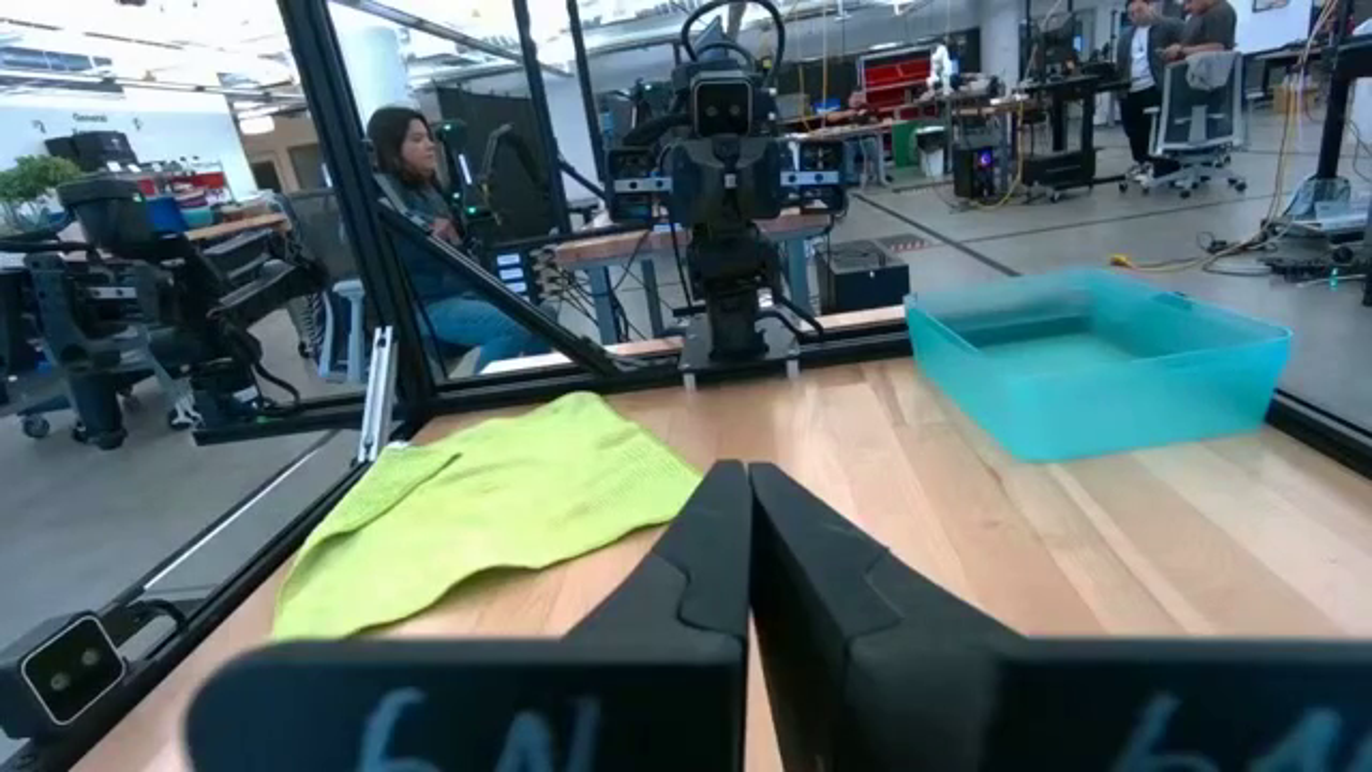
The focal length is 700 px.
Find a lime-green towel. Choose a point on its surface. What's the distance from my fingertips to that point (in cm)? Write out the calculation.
Where the fingertips would meet: pixel (752, 505), depth ≈ 10.9 cm
Lime-green towel: pixel (541, 483), depth ≈ 58.1 cm
Forward = object depth - fingertip depth = 58.1 - 10.9 = 47.2 cm
Right of the fingertips ≈ -13.0 cm
Down from the fingertips ≈ 6.2 cm
Straight-line distance = √(forward² + right² + down²) = √(47.2² + (-13.0)² + 6.2²) = 49.3 cm
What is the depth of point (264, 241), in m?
0.840
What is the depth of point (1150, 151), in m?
4.484
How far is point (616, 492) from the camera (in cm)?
54.4
